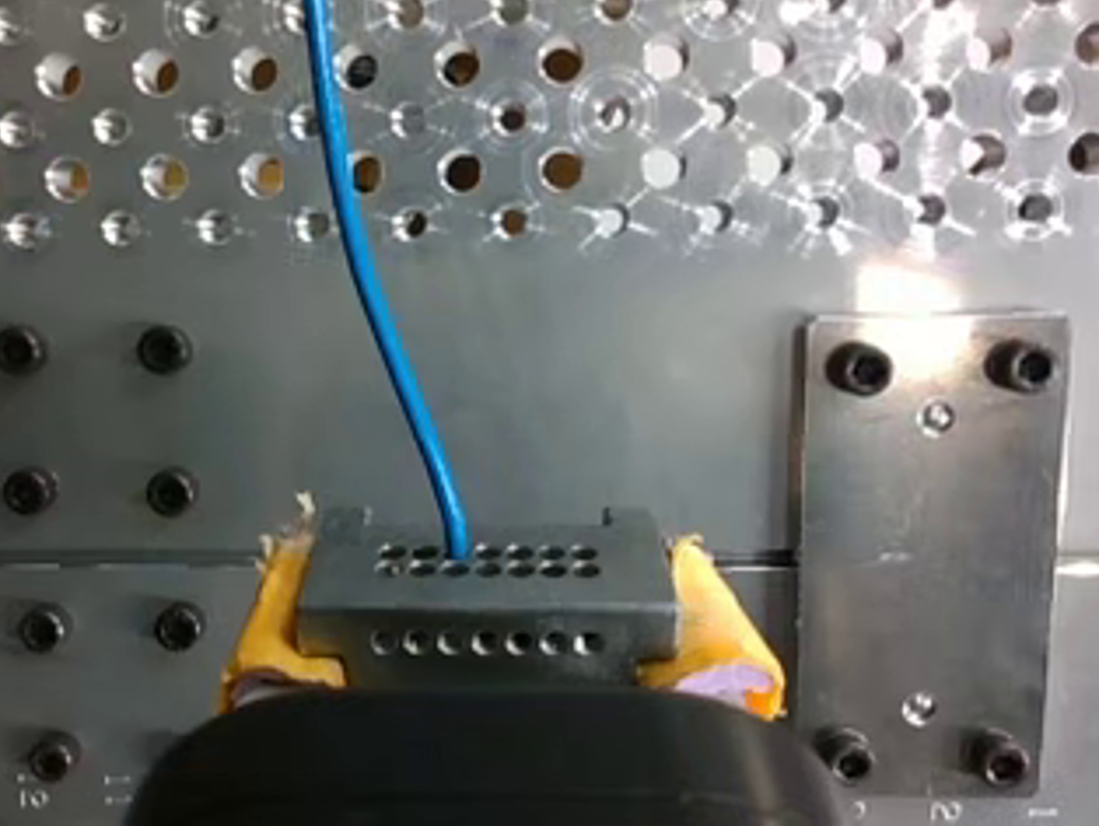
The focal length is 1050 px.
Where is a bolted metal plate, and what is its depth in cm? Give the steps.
Position in the image: (932, 449)
Opposite edges: (799, 553), (1055, 553)
Apparent span = 1055 - 799 = 256 px
Actual span ≈ 4.9 cm
Distance from the camera = focal length × actual span / apparent span = 1050 × 4.9 / 256 = 20.1 cm
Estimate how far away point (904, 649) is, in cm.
21.6
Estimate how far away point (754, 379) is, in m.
0.212
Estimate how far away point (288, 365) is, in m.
0.218
